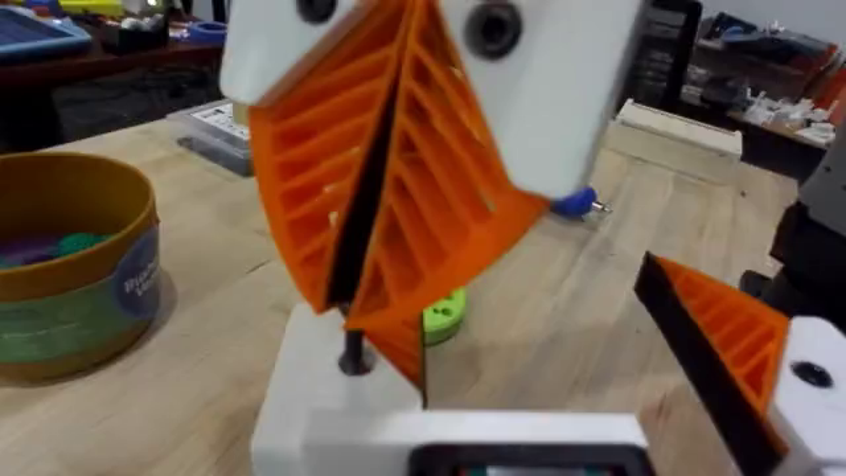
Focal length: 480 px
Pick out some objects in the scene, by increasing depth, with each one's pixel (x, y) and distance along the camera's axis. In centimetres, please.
- lime green plastic object: [73, 243]; 32.4 cm
- purple ball: [28, 251]; 33.7 cm
- brown round container: [50, 193]; 34.7 cm
- lime green plastic object: [443, 319]; 37.3 cm
- blue plastic object: [579, 204]; 55.8 cm
- white rectangular box: [690, 147]; 73.8 cm
- blue tray: [23, 36]; 102.3 cm
- blue tape roll: [201, 32]; 130.6 cm

